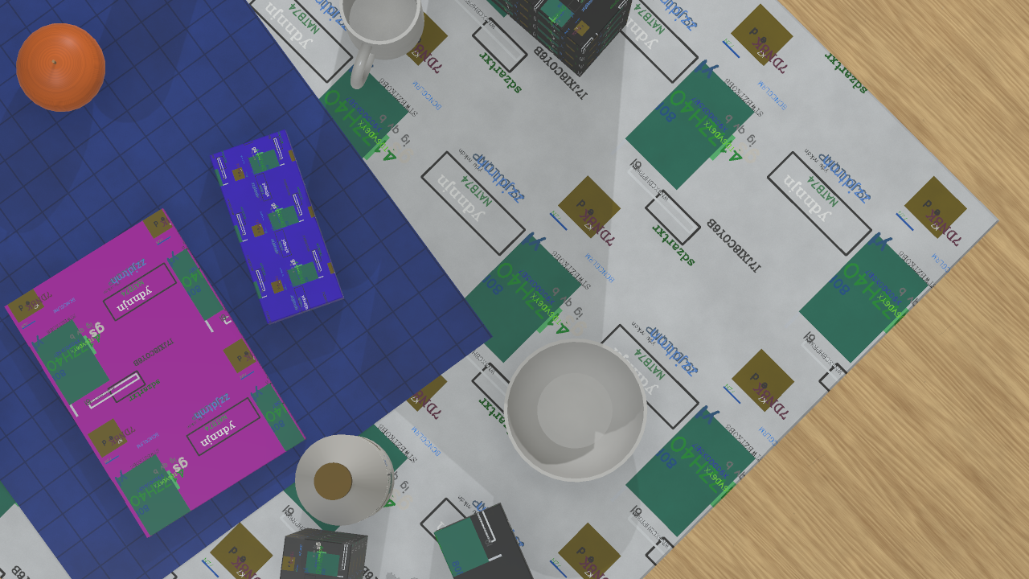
i need the depth for the bottle at (344, 479)
Use m.
Around 2.61 meters.
Estimate how far from the lens the box at (276, 227) is. Use m.
Depth: 2.90 meters.
What's the z-distance of the bowl at (575, 410) from the camera (m)?
Its depth is about 2.91 meters.
So how far away from us is pixel (629, 453) in this picture (m)?
That's 2.88 meters.
Estimate depth: the mug at (380, 31). Use m.
Depth: 2.93 meters.
Distance between pixel (223, 25) and the mug at (380, 31) please
Use m.
Best guess: 0.14 meters.
What's the camera's distance to pixel (575, 9) (m)?
Pixel (575, 9) sits about 2.74 meters away.
